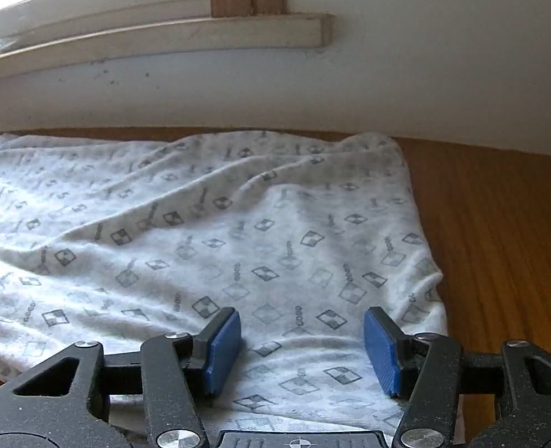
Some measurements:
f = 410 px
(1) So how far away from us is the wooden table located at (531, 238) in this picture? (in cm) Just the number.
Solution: 24
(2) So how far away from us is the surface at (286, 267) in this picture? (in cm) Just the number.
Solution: 18
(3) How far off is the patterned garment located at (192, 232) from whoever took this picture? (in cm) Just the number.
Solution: 20
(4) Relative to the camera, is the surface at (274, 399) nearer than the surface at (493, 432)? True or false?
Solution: False.
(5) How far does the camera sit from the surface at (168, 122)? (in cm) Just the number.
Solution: 40
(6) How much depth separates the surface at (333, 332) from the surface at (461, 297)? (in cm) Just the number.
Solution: 5
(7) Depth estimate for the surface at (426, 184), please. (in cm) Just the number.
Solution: 29
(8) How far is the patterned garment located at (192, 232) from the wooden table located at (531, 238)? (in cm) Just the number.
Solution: 21
